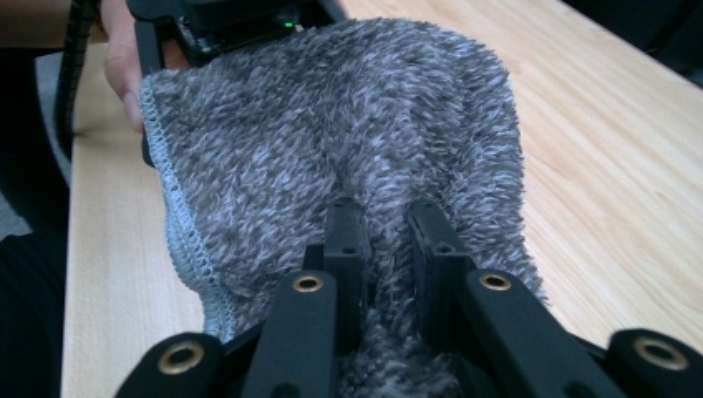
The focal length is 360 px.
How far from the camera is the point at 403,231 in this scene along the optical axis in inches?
3.62

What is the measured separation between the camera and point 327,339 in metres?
0.055

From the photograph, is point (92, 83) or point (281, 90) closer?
point (281, 90)

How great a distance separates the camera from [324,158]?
11.6 cm

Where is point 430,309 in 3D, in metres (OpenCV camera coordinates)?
(0.017, 0.023, 0.076)

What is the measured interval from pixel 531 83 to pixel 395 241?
0.354 metres

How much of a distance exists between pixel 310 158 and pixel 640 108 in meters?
0.397

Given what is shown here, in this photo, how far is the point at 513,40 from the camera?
0.425 meters

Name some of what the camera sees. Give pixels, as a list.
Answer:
- grey cloth [349, 125]

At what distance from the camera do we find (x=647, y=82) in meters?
0.390

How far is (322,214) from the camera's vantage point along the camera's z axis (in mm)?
105

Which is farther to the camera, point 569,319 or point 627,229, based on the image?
point 627,229

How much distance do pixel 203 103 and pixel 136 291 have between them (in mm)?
142

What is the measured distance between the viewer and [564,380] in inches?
1.84

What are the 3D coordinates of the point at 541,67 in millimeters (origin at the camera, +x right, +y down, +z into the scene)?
(209, -144, 393)

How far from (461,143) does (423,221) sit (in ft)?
0.131

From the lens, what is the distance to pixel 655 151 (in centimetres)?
32.0

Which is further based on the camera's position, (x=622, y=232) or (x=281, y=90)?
(x=622, y=232)
